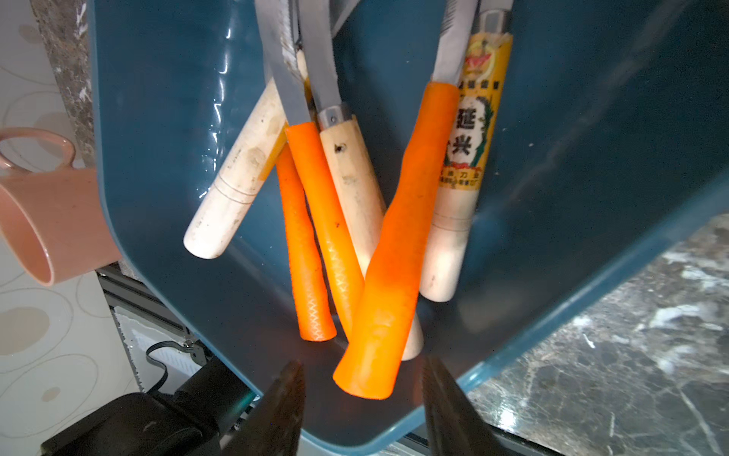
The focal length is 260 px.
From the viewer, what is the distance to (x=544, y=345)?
0.534 ft

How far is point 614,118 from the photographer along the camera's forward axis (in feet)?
0.36

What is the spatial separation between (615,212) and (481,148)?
0.06 m

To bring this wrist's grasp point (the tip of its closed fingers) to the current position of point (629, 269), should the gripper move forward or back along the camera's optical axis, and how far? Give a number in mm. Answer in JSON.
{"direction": "back", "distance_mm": 22}

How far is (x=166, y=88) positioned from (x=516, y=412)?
322mm

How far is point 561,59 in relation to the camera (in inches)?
4.56

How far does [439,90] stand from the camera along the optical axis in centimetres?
11.1

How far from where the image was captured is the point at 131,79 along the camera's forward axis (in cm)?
15.1

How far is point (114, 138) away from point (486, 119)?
0.721ft

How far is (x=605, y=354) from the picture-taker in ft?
0.49

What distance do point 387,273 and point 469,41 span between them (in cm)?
10.3

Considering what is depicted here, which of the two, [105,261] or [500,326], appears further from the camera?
[105,261]

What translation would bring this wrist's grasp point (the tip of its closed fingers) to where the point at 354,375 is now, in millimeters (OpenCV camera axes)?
(-5, 19, 33)

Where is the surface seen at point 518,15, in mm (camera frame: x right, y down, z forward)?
(71, -91, 117)

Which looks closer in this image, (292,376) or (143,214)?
(292,376)

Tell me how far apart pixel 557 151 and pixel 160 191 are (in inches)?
10.61

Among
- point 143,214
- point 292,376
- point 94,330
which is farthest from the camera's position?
point 94,330

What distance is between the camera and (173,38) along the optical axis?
0.507 ft

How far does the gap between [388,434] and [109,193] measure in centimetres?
23.2

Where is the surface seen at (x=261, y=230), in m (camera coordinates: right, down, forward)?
(-0.090, 0.003, 0.223)

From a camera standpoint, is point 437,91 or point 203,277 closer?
point 437,91

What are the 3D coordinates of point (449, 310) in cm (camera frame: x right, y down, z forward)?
(5.2, 4.7, 15.4)

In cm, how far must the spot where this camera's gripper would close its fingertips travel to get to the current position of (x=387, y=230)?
5.6

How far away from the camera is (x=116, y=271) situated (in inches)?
14.58

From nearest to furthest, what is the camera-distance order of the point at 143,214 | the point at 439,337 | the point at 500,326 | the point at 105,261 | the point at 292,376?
the point at 292,376 < the point at 500,326 < the point at 439,337 < the point at 143,214 < the point at 105,261

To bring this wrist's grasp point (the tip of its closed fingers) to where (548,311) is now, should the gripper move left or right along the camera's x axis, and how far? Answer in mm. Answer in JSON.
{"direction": "right", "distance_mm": 62}

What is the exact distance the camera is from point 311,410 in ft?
0.58
